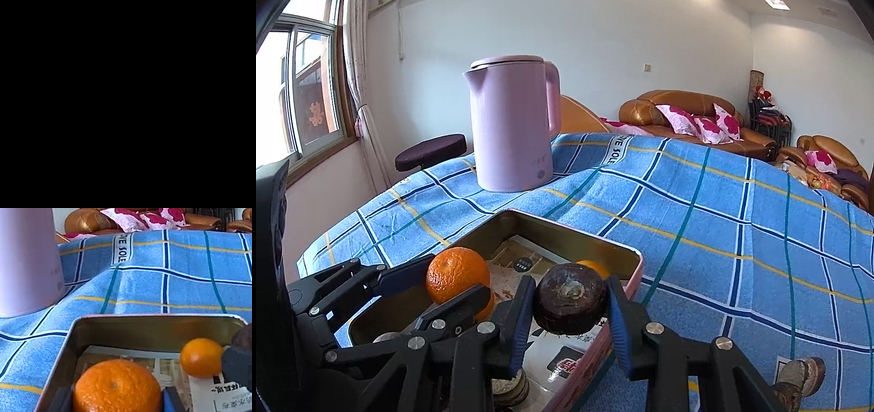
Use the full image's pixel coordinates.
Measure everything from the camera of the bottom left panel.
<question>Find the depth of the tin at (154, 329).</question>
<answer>roughly 207 millimeters</answer>
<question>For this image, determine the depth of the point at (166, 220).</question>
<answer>roughly 2552 millimeters</answer>
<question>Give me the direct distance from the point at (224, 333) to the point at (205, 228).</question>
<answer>roughly 3076 millimeters</answer>
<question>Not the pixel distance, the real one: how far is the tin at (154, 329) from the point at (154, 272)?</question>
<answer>roughly 166 millimeters</answer>
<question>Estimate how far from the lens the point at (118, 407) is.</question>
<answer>roughly 97 millimeters</answer>
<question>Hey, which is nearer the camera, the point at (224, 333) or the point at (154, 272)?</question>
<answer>the point at (224, 333)</answer>
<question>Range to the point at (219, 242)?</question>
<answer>roughly 406 millimeters</answer>
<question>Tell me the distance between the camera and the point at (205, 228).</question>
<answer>roughly 2897 millimeters</answer>
